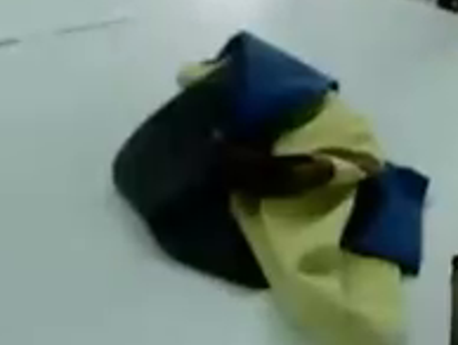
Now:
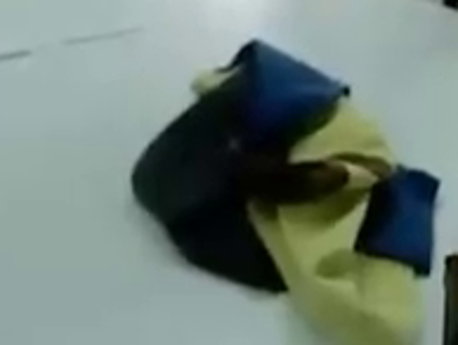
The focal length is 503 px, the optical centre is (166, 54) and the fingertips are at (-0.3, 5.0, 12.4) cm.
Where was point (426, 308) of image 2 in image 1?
[412, 308]
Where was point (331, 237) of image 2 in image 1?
[315, 233]
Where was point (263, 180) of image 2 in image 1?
[246, 172]
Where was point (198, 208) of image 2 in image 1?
[178, 199]
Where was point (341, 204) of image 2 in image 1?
[326, 199]
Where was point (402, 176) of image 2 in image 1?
[390, 172]
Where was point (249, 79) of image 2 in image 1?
[235, 71]
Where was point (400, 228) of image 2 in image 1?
[387, 225]
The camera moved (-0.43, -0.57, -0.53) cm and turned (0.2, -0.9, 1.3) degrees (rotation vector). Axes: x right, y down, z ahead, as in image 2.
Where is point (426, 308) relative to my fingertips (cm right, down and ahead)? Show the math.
Same point in image 1: (412, 308)
Lens distortion: too large to triangulate
Estimated depth ≈ 22.0 cm
Right of the camera ≈ 14.0 cm
Down from the camera ≈ 13.7 cm
Offset = (right, down, depth) − fingertips = (14.0, 13.7, 22.0) − (-0.3, 5.0, 12.4) = (14.3, 8.7, 9.6) cm
Between the fingers? no
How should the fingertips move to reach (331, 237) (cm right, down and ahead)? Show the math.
Same point in image 1: (315, 233)
Lens distortion: too large to triangulate
Estimated depth ≈ 24.0 cm
Right of the camera ≈ 8.6 cm
Down from the camera ≈ 9.5 cm
Offset = (right, down, depth) − fingertips = (8.6, 9.5, 24.0) − (-0.3, 5.0, 12.4) = (8.9, 4.5, 11.6) cm
Between the fingers? no
